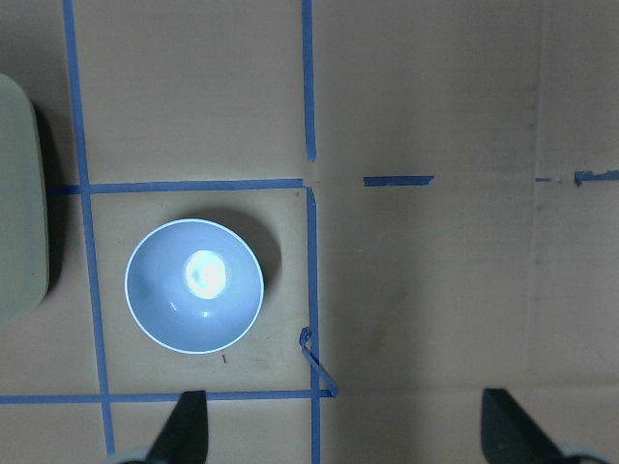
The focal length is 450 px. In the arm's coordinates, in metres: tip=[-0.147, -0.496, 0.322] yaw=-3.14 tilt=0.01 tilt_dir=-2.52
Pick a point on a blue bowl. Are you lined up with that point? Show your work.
Blue bowl: pixel (194, 284)
Going straight down, the gripper lands at: (323, 255)
Error right in the picture: about -0.139 m
Error up in the picture: about -0.029 m
Picture right, in the arm's axes = (cos(yaw), sin(yaw)) = (cos(-3.14), sin(-3.14)) = (-1.000, -0.002)
Picture up, in the arm's axes = (-sin(yaw), cos(yaw)) = (0.002, -1.000)
Move = error right * picture right + error up * picture up = -0.139 * (-1.000, -0.002) + (-0.029) * (0.002, -1.000) = (0.139, 0.029) m
New position = tip + move = (-0.147, -0.496) + (0.139, 0.029) = (-0.008, -0.467) m
Distance to move = sqrt(0.139^2 + 0.029^2) = 0.142 m
Lined up (within 0.02 m)? 0.142 >= 0.02, so no
